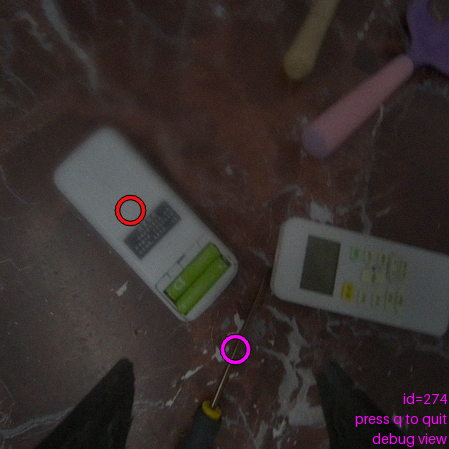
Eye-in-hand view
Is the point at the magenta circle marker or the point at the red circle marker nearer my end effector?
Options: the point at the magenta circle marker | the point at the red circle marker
the point at the magenta circle marker
